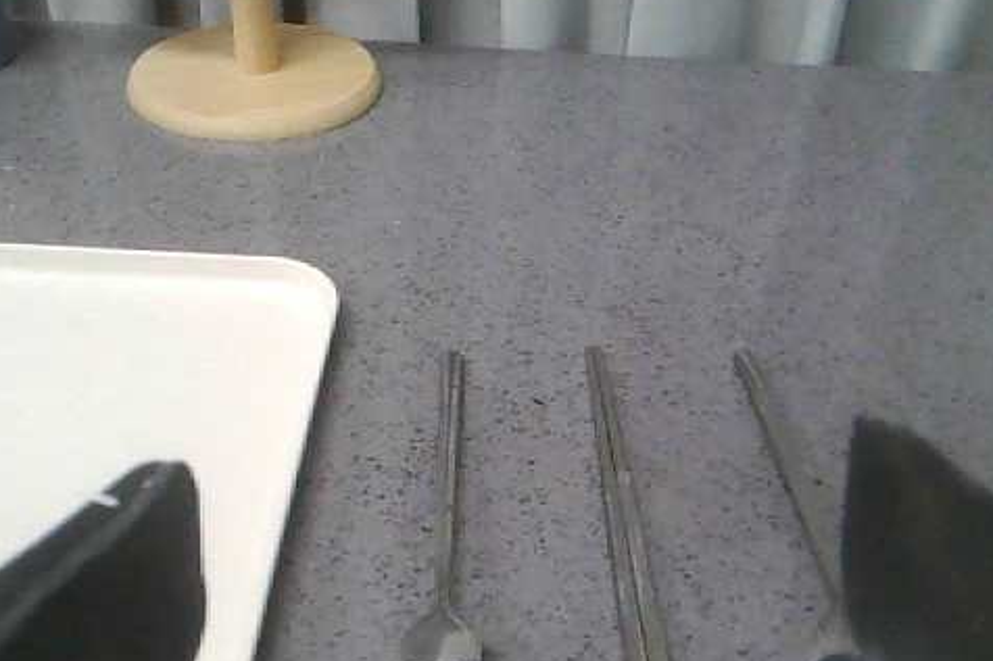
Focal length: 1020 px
To reach the horizontal middle of the picture, the white plate at (19, 374) must slide right.
With respect to the fork at (441, 647), the fingertips show up on the right side of the frame.
The way the fork at (441, 647) must go, vertically in the frame, to land at the white plate at (19, 374) is up.
